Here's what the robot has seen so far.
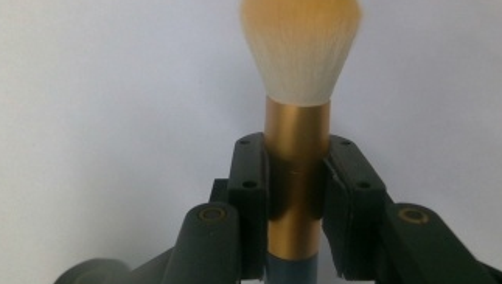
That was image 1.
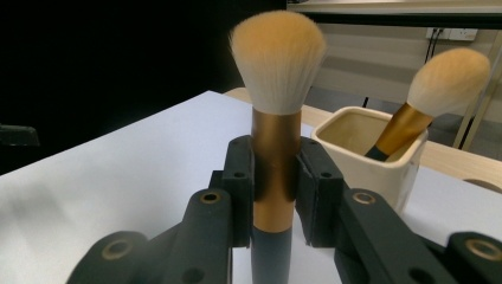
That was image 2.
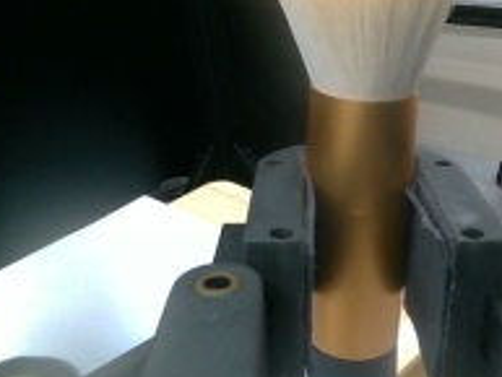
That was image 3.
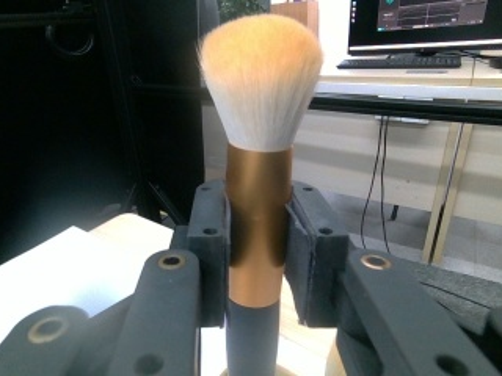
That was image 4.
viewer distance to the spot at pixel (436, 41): 138.2 centimeters
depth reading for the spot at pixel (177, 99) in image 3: 164.3 centimeters
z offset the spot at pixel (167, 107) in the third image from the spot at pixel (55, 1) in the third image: 28.8 centimeters
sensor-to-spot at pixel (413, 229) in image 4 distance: 162.6 centimeters
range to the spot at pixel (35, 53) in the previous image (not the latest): 134.5 centimeters
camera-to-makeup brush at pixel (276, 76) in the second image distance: 6.5 centimeters
